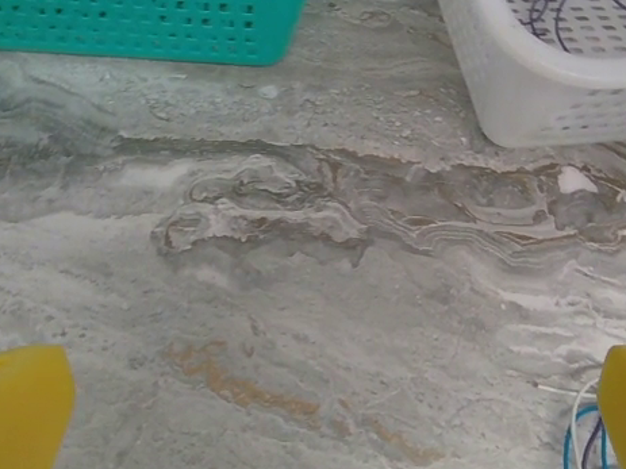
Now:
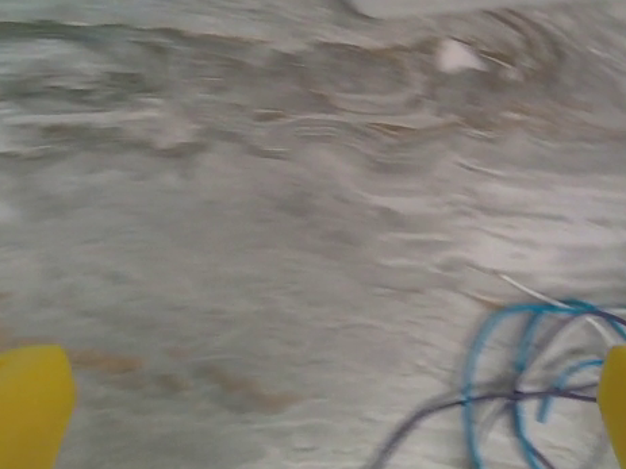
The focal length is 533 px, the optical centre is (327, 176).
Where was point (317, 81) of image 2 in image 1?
[457, 196]
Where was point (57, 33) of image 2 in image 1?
[263, 150]
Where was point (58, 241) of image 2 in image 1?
[261, 306]
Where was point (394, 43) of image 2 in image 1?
[520, 168]
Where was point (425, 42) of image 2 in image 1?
[547, 168]
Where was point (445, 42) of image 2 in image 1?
[565, 168]
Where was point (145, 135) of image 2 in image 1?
[325, 230]
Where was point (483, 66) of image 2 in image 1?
[598, 189]
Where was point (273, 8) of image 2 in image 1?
[422, 136]
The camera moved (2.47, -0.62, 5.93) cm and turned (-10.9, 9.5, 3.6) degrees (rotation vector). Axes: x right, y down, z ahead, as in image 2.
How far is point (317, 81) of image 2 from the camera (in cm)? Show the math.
Same point in image 1: (457, 196)
Lens distortion: small
With the camera's turn undone = (457, 196) rotated by (10.9, -9.5, -3.6) degrees = (365, 89)
Disparity in x = 365 - 317 = 48 px
Pixels from centre = 365 - 327 = 38 px
Depth = (focal length * move right - pixels from centre * move ahead) / disparity = (533 * 2.47 - 38 * 5.93) / 48 = (1316.51 - 225.34) / 48 = 1091.17 / 48 = 22.7 cm
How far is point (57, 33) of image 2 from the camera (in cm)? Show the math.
Same point in image 1: (263, 150)
Lens distortion: small
With the camera's turn undone = (263, 150) rotated by (10.9, -9.5, -3.6) degrees = (162, 50)
Disparity in x = 162 - 57 = 105 px
Pixels from centre = 162 - 327 = -165 px
Depth = (focal length * move right - pixels from centre * move ahead) / disparity = (533 * 2.47 - (-165) * 5.93) / 105 = (1316.51 - (-978.45)) / 105 = 2294.96 / 105 = 21.9 cm
